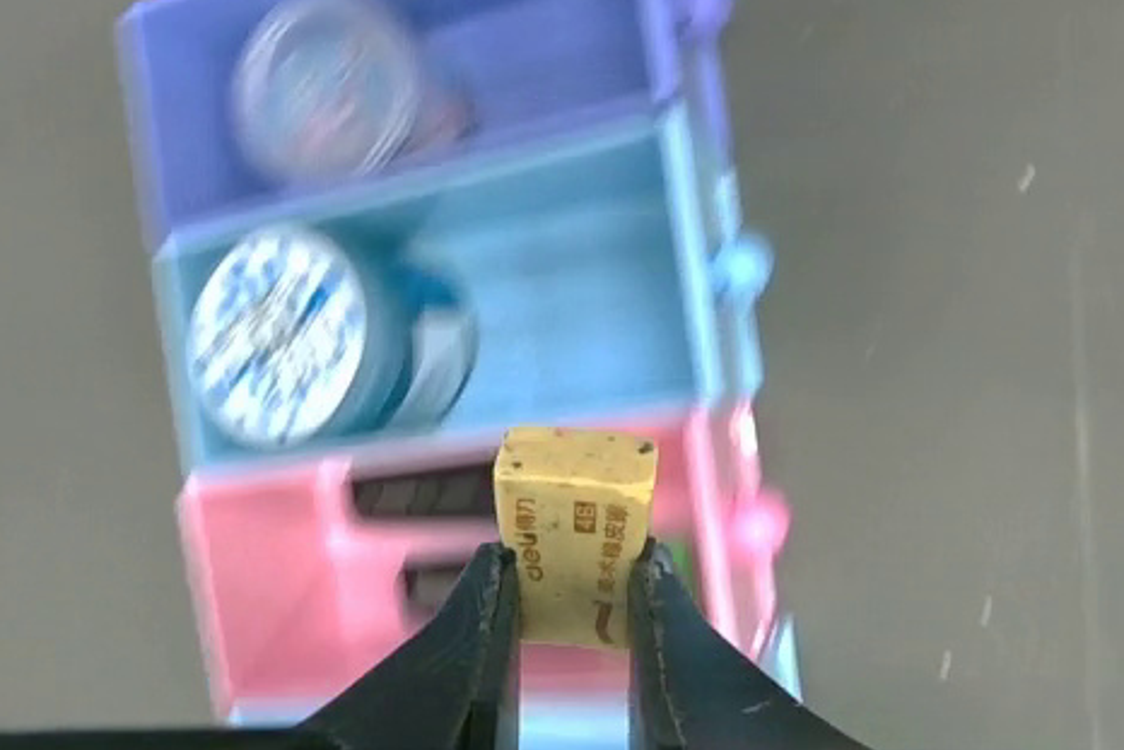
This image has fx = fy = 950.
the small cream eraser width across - 2.1 centimetres
